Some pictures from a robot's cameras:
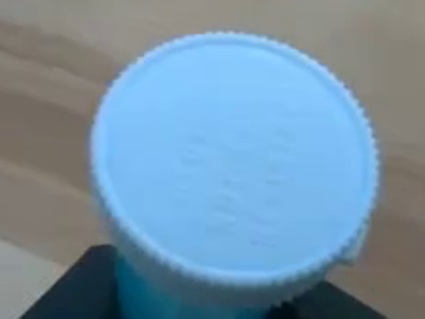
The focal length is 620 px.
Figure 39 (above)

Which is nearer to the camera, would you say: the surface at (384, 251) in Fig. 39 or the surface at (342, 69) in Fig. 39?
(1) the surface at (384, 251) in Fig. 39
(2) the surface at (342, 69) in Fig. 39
1

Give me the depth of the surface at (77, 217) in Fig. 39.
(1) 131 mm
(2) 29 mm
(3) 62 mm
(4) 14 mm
1

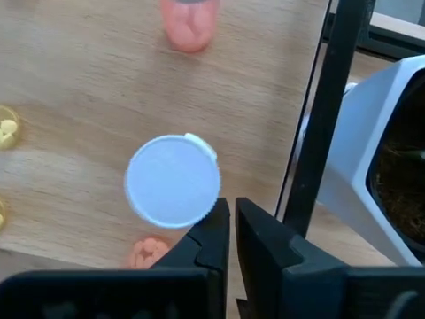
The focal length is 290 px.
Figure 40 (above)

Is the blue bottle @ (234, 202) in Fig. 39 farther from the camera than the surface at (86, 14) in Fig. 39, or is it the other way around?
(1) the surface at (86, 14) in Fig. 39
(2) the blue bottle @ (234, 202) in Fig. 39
1

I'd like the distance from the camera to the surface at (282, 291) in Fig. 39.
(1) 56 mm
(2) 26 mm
1

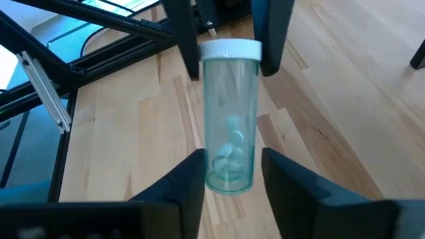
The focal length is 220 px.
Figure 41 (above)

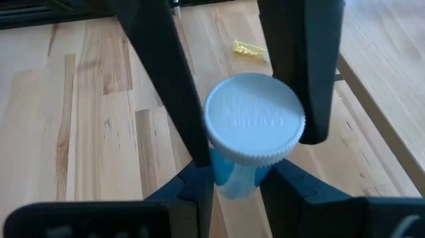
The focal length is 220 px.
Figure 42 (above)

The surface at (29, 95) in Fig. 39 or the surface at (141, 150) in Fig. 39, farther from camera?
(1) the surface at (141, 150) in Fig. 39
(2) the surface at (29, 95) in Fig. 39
2

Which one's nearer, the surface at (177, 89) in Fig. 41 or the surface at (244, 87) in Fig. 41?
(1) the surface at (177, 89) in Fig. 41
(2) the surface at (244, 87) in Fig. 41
2

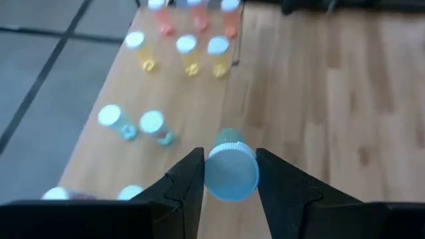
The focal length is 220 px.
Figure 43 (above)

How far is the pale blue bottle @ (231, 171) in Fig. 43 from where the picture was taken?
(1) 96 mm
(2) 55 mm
1

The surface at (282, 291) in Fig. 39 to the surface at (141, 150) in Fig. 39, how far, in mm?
18 mm.

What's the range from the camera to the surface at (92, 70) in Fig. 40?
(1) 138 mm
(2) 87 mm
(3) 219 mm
1

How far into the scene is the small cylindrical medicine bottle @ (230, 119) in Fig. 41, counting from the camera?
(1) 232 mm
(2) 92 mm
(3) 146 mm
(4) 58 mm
2

